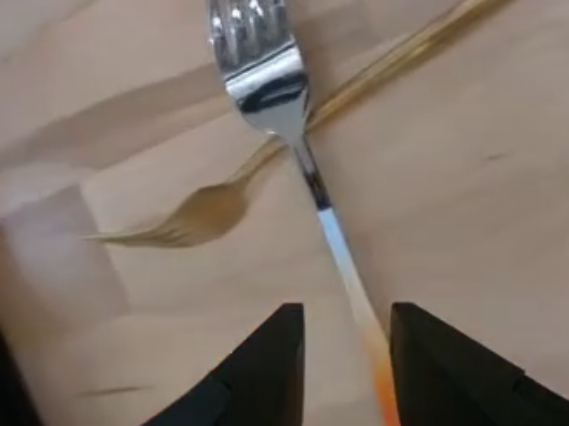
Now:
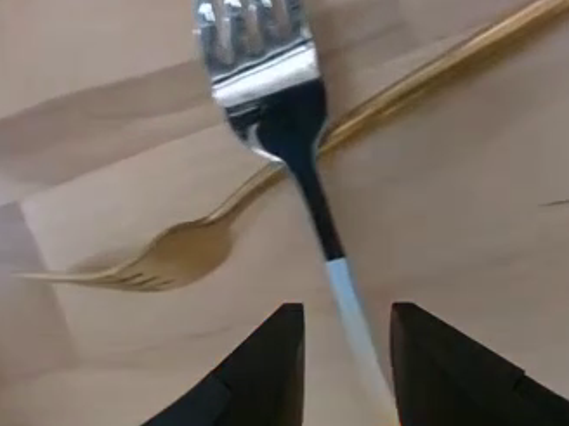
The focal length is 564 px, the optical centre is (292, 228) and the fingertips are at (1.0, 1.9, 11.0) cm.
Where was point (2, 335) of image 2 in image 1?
[68, 291]
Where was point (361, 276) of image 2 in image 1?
[347, 222]
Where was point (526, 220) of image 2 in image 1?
[469, 172]
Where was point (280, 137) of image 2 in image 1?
[277, 119]
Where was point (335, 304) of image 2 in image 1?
[327, 246]
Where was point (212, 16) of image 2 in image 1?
[222, 28]
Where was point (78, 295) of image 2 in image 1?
[127, 254]
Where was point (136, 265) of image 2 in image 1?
[170, 222]
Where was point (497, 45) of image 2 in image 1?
[437, 39]
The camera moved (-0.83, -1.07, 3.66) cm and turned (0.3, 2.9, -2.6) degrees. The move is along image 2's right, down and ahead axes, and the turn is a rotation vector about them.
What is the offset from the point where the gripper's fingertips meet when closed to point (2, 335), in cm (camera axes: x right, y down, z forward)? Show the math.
Same point in image 1: (68, 291)
Lens distortion: small
Without the rotation = (68, 291) rotated by (-0.3, -2.9, 2.6) degrees = (31, 284)
Parallax in y = 284 - 335 = -51 px
Pixels from centre = 284 - 228 = 56 px
Depth = (focal length × move down - pixels from centre × move ahead) / parallax = (564 × (-1.07) - 56 × 3.66) / (-51) = (-603.48 - 204.96) / (-51) = -808.44 / (-51) = 15.9 cm
Right of the camera = (x - centre x) × depth / focal length = (2 - 292) × 15.9 / 564 = -8.2 cm
Down from the camera = (y - centre y) × depth / focal length = (335 - 228) × 15.9 / 564 = 3.0 cm
From the fingertips = (right, down, depth) - fingertips = (-8.2, 3.0, 15.9) - (1.0, 1.9, 11.0) = (-9.2, 1.1, 4.9) cm
Is that point where the fingertips would close? no
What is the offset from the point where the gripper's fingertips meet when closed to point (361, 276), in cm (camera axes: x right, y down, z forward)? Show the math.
Same point in image 1: (347, 222)
Lens distortion: small
Without the rotation = (347, 222) rotated by (-0.3, -2.9, 2.6) degrees = (318, 227)
Parallax in y = 227 - 276 = -49 px
Pixels from centre = 227 - 228 = -1 px
Depth = (focal length × move down - pixels from centre × move ahead) / parallax = (564 × (-1.07) - (-1) × 3.66) / (-49) = (-603.48 - (-3.66)) / (-49) = -599.82 / (-49) = 12.2 cm
Right of the camera = (x - centre x) × depth / focal length = (361 - 292) × 12.2 / 564 = 1.5 cm
Down from the camera = (y - centre y) × depth / focal length = (276 - 228) × 12.2 / 564 = 1.0 cm
From the fingertips = (right, down, depth) - fingertips = (1.5, 1.0, 12.2) - (1.0, 1.9, 11.0) = (0.5, -0.9, 1.2) cm
Is that point where the fingertips would close? maybe
